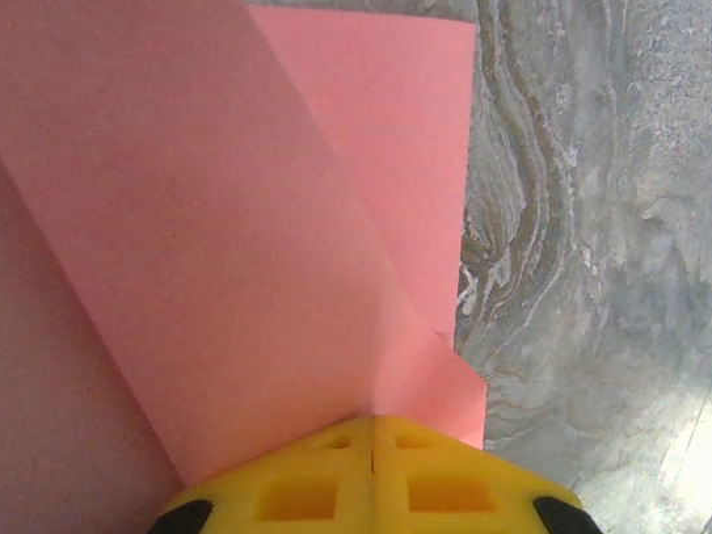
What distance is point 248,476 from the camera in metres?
0.07

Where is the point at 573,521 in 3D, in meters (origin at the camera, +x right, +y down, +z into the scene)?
(0.025, 0.029, 0.058)

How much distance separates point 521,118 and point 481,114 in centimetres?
1.3

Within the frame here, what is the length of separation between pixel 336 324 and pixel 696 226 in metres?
0.18

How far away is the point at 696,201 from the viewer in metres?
0.19

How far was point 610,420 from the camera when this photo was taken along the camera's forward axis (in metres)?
0.19

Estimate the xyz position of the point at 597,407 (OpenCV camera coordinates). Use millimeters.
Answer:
(85, 49, 180)

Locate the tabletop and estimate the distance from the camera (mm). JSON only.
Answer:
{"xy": [616, 198], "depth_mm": 139}

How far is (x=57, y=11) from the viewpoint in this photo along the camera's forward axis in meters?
0.04

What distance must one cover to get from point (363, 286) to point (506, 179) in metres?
0.04

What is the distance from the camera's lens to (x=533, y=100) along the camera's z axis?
99 millimetres

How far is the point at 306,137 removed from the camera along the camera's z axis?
0.07 metres

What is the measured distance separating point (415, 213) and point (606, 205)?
0.08 meters

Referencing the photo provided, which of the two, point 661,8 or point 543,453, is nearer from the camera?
point 661,8

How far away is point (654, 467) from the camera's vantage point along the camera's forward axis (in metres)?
0.28

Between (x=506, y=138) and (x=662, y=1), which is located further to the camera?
(x=662, y=1)

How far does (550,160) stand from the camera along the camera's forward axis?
0.11 metres

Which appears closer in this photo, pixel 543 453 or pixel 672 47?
pixel 672 47
